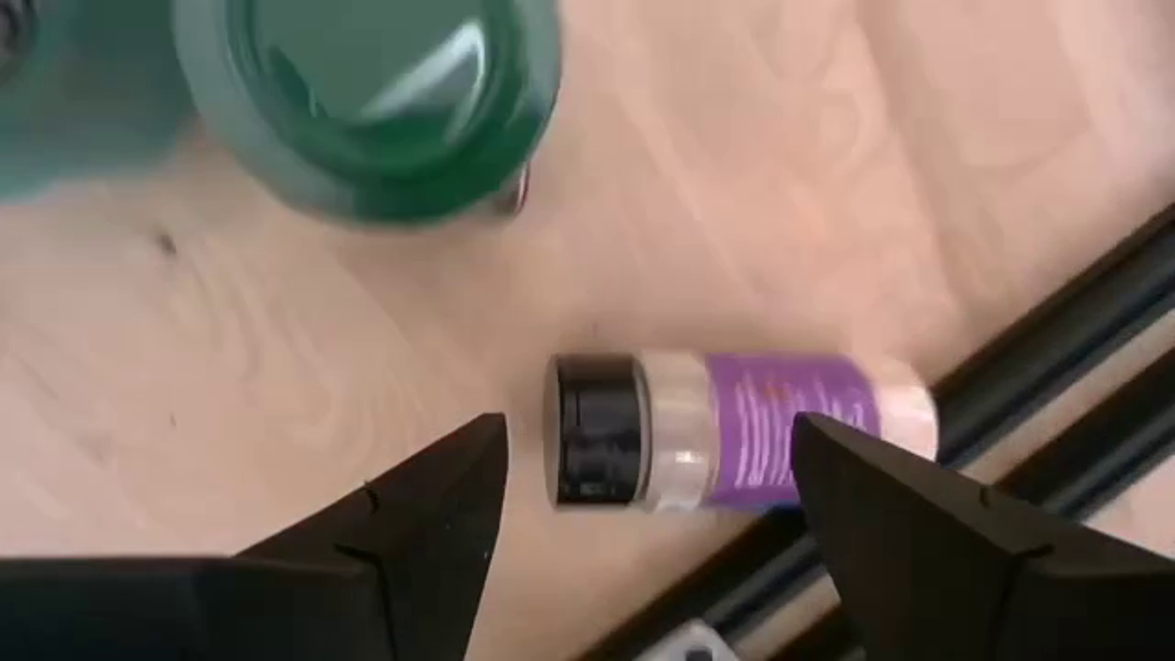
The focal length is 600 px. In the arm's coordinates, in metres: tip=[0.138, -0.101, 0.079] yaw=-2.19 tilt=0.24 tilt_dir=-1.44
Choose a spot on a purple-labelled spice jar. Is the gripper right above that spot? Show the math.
Purple-labelled spice jar: at (735, 436)
Going straight down, the gripper lands at: (596, 363)
Error right in the picture ≈ 0.034 m
Error up in the picture ≈ -0.017 m
Picture right, in the arm's axes = (cos(yaw), sin(yaw)) = (cos(-2.19), sin(-2.19)) = (-0.580, -0.814)
Picture up, in the arm's axes = (-sin(yaw), cos(yaw)) = (0.814, -0.580)
Move = error right × picture right + error up × picture up = 0.034 × (-0.580, -0.814) + (-0.017) × (0.814, -0.580) = (-0.034, -0.018) m
Target = tip + move = (0.138, -0.101) + (-0.034, -0.018) = (0.104, -0.119) m
Distance to move = √((-0.034)² + (-0.018)²) = 0.038 m
Lined up (within 0.02 m)? 0.038 ≥ 0.02, so no
